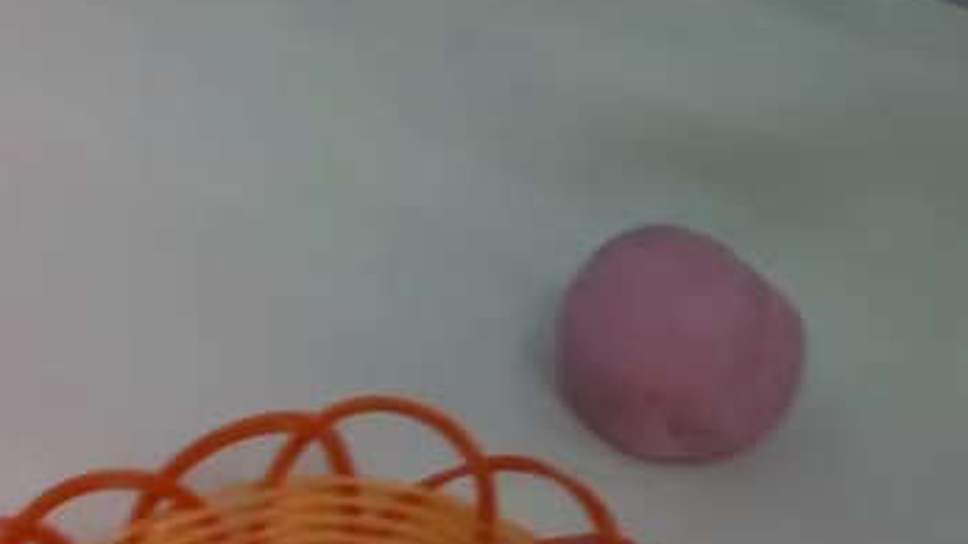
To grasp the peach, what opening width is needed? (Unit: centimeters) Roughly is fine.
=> 6 centimetres.
